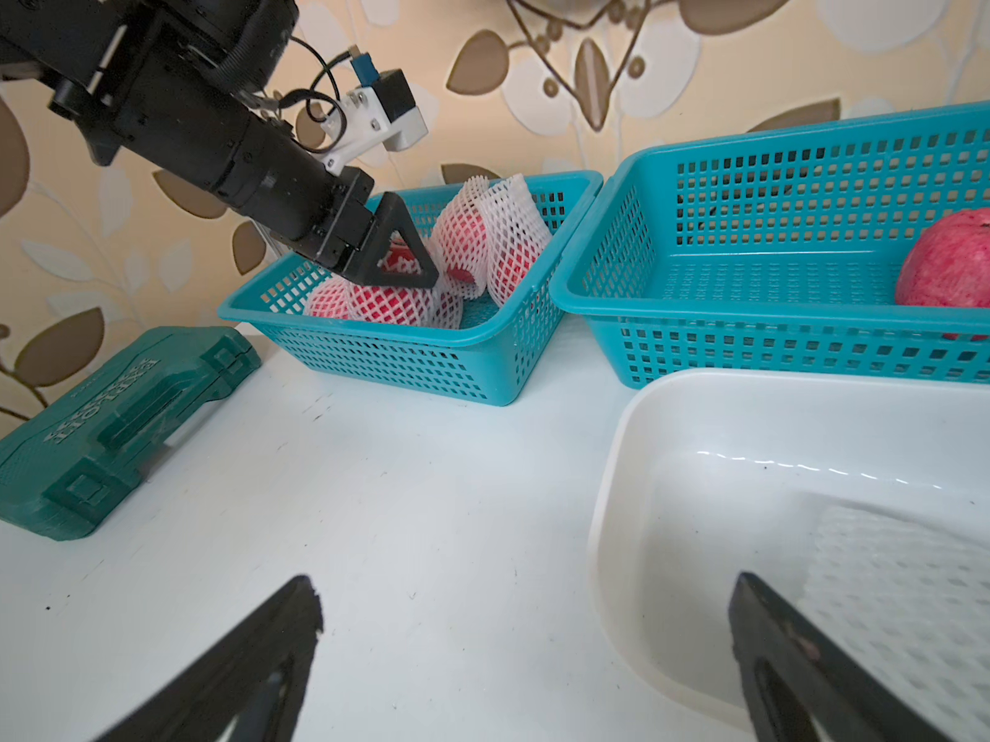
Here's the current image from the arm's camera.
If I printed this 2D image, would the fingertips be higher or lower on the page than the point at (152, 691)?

In the 2D image, the fingertips appear higher than the point at (152, 691).

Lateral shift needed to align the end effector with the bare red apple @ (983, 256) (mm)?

285 mm right or so.

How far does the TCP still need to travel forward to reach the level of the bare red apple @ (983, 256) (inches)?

It's 7.7 in.

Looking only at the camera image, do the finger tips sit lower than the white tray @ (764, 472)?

Yes.

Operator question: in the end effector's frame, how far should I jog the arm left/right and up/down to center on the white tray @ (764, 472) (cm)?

It's 15.4 cm right and 8.5 cm down.

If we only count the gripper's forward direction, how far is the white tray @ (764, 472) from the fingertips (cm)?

The white tray @ (764, 472) is 14.3 cm ahead.

